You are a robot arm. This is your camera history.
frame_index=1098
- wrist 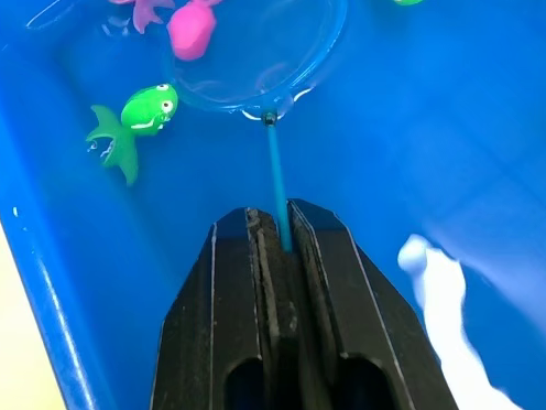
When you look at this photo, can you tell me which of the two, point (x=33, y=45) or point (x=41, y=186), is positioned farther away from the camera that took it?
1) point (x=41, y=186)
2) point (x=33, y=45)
2) point (x=33, y=45)
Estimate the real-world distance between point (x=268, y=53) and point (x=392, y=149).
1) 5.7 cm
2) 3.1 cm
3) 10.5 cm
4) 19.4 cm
1) 5.7 cm
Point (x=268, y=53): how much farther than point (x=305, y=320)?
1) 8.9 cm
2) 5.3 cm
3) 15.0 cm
1) 8.9 cm
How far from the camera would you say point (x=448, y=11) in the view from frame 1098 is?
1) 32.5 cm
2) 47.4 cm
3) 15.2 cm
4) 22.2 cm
3) 15.2 cm
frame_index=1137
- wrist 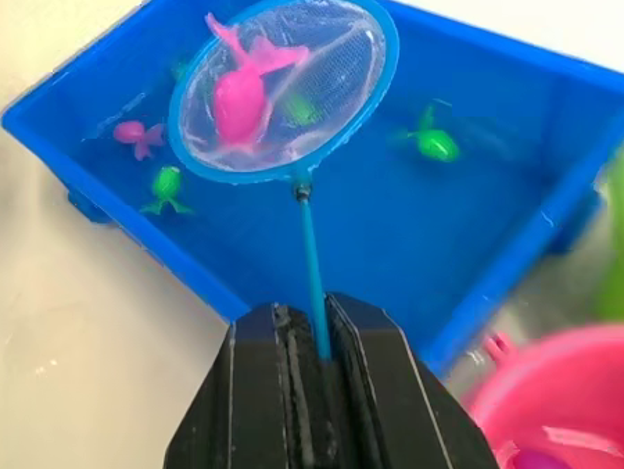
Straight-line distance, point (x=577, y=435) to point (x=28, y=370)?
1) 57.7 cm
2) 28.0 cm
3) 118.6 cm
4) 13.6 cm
2) 28.0 cm
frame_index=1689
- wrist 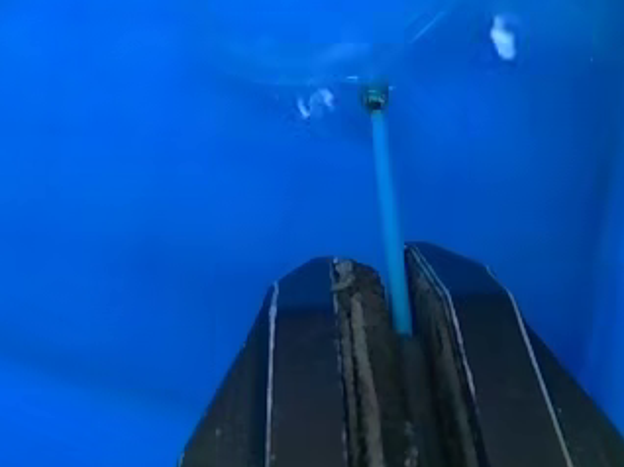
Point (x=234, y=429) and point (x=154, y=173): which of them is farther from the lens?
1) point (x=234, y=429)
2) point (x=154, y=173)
2) point (x=154, y=173)
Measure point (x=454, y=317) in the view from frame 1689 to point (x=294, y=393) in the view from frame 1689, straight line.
1.7 cm
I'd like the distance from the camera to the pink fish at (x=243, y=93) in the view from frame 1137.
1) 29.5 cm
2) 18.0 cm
2) 18.0 cm
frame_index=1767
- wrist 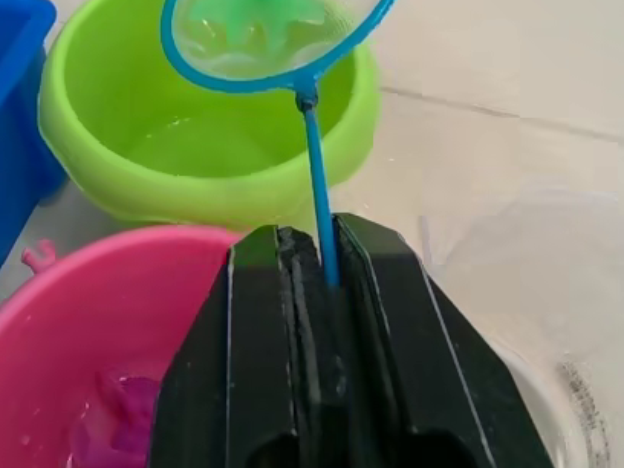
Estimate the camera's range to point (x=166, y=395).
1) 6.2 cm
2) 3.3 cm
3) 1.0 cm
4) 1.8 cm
1) 6.2 cm
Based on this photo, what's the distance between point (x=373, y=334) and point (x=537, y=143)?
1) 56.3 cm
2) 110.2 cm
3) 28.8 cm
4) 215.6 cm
3) 28.8 cm
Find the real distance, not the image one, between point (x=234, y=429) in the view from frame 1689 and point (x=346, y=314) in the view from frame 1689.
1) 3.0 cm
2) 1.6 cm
2) 1.6 cm
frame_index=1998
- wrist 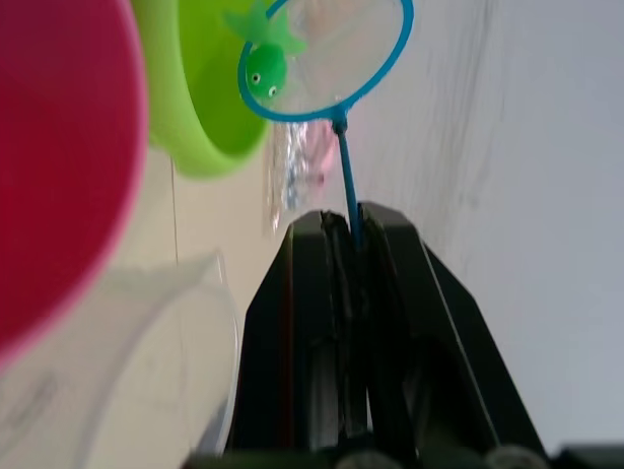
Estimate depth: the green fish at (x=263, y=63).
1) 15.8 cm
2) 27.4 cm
1) 15.8 cm
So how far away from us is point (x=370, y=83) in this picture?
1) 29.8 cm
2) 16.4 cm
2) 16.4 cm
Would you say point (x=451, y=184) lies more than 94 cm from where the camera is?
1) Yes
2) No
2) No
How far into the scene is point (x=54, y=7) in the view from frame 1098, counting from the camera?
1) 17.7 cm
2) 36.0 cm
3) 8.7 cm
1) 17.7 cm
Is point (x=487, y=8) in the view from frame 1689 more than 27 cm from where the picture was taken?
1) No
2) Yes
1) No
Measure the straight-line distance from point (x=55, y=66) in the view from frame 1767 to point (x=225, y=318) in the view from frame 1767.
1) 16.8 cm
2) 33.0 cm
1) 16.8 cm
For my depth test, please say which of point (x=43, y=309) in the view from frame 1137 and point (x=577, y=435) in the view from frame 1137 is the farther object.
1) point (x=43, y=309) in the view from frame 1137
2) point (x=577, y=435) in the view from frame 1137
1) point (x=43, y=309) in the view from frame 1137
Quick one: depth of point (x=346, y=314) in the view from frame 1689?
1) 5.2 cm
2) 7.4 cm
2) 7.4 cm
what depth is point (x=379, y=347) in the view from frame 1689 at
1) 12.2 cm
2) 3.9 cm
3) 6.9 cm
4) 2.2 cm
3) 6.9 cm
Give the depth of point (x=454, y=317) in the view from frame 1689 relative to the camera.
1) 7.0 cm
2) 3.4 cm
1) 7.0 cm
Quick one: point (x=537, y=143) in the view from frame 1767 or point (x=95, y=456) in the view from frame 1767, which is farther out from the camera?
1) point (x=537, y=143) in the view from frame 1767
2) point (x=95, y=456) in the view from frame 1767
1) point (x=537, y=143) in the view from frame 1767
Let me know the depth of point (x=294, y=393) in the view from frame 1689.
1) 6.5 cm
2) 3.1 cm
1) 6.5 cm
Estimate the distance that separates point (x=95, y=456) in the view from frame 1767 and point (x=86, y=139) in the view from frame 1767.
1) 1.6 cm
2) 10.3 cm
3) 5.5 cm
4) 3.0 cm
2) 10.3 cm
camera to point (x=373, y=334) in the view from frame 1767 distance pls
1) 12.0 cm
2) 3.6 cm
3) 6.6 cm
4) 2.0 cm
3) 6.6 cm
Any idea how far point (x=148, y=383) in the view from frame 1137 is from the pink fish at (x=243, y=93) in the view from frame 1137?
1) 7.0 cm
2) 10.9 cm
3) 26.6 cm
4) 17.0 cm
4) 17.0 cm
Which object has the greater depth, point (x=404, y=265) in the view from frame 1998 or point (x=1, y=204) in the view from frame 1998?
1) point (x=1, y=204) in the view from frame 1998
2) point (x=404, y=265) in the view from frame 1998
1) point (x=1, y=204) in the view from frame 1998
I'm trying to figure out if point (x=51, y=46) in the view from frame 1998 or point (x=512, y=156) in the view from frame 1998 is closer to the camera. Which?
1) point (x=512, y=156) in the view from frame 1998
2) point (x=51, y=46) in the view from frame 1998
2) point (x=51, y=46) in the view from frame 1998
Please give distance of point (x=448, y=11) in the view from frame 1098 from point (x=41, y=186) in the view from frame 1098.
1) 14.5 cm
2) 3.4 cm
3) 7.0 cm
1) 14.5 cm
